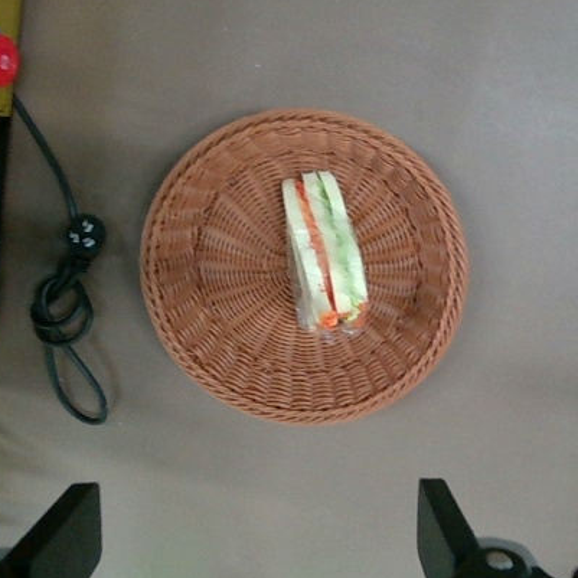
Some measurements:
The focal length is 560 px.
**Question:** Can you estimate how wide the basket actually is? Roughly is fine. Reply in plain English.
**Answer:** The estimated width of the basket is 29 cm.

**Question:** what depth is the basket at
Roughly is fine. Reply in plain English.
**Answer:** The range from the camera to the basket is 55 cm.

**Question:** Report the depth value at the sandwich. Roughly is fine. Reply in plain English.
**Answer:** From the lens, the sandwich is about 46 cm away.

